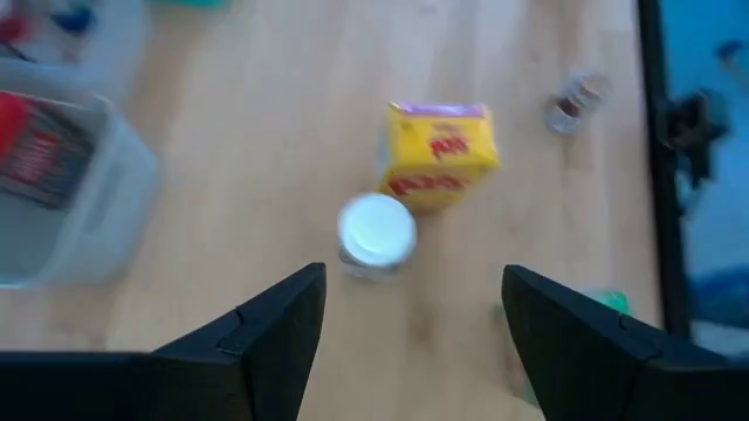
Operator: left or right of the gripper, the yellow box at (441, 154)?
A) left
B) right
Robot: B
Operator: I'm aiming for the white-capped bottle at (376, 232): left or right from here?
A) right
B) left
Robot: B
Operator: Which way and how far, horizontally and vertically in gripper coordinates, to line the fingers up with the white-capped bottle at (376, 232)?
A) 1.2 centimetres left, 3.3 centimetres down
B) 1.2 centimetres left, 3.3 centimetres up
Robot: A
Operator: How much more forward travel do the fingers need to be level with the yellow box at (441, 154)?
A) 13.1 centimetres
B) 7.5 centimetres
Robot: A
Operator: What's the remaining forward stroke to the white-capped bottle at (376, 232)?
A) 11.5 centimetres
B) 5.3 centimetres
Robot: A
